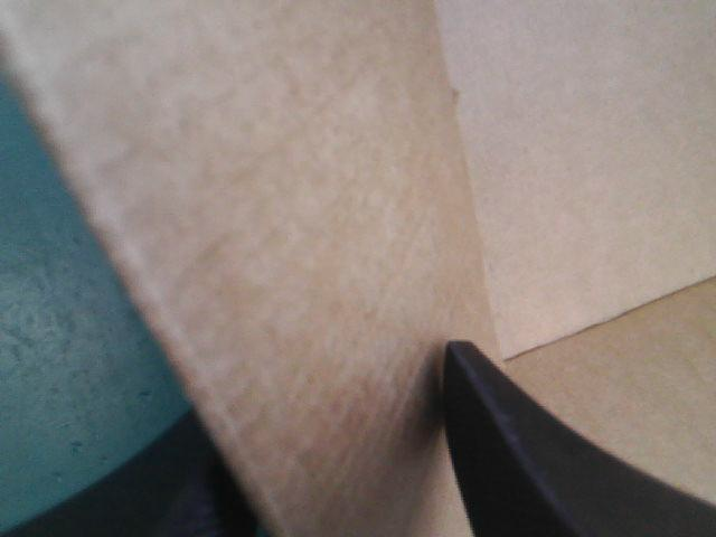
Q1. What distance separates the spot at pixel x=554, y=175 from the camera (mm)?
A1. 204

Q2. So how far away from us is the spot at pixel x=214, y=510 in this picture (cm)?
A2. 7.3

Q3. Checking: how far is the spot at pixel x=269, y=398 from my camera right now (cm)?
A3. 7.5

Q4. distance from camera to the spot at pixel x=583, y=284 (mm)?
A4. 216

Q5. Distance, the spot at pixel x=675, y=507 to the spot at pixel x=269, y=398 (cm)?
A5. 4.9

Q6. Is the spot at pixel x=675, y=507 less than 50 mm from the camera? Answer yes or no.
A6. no

